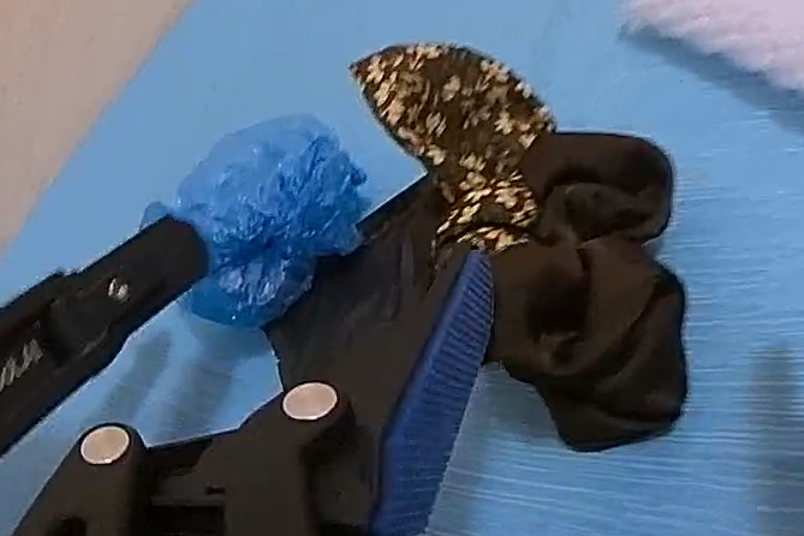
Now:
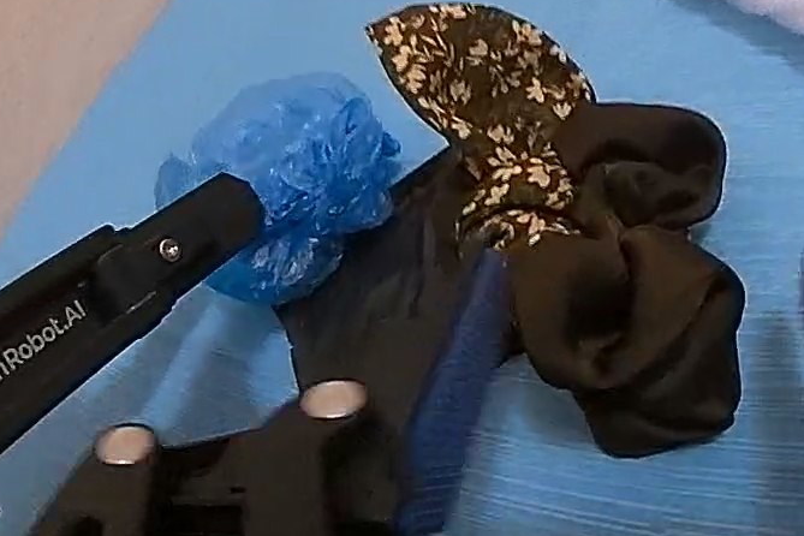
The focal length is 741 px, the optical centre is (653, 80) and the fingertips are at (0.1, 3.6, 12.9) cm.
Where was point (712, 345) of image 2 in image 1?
[659, 344]
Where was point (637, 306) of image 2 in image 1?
[590, 308]
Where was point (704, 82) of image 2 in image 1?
[658, 114]
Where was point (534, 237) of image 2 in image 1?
[501, 250]
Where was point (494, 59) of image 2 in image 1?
[466, 94]
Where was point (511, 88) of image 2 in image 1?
[481, 120]
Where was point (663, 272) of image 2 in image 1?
[613, 276]
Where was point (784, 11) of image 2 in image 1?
[730, 49]
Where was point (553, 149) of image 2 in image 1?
[519, 174]
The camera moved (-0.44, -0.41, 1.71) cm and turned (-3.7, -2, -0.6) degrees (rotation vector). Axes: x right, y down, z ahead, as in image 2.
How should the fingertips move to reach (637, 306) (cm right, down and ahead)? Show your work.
Match in image 1: (590, 308)
Lens distortion: small
Without the rotation = (590, 308) rotated by (3.7, 2, 0.6) degrees = (615, 256)
Parallax in y = 256 − 306 = -50 px
Pixels from centre = 256 − 80 = 176 px
Depth = (focal length × move down − pixels from centre × move ahead) / parallax = (741 × (-0.41) − 176 × 1.71) / (-50) = (-303.81 − 300.96) / (-50) = -604.77 / (-50) = 12.1 cm
Right of the camera = (x − centre x) × depth / focal length = (637 − 653) × 12.1 / 741 = -0.3 cm
Down from the camera = (y − centre y) × depth / focal length = (306 − 80) × 12.1 / 741 = 3.7 cm
Offset = (right, down, depth) − fingertips = (-0.3, 3.7, 12.1) − (0.1, 3.6, 12.9) = (-0.4, 0.1, -0.8) cm
Between the fingers? yes
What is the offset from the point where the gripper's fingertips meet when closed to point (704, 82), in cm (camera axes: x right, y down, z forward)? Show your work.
Match in image 1: (658, 114)
Lens distortion: small
Without the rotation = (658, 114) rotated by (3.7, 2, 0.6) degrees = (684, 66)
Parallax in x = 684 − 704 = -20 px
Pixels from centre = 684 − 653 = 31 px
Depth = (focal length × move right − pixels from centre × move ahead) / parallax = (741 × (-0.44) − 31 × 1.71) / (-20) = (-326.04 − 53.01) / (-20) = -379.05 / (-20) = 19.0 cm
Right of the camera = (x − centre x) × depth / focal length = (704 − 653) × 19.0 / 741 = 1.3 cm
Down from the camera = (y − centre y) × depth / focal length = (82 − 80) × 19.0 / 741 = 0.1 cm
Offset = (right, down, depth) − fingertips = (1.3, 0.1, 19.0) − (0.1, 3.6, 12.9) = (1.2, -3.5, 6.1) cm
Between the fingers? no
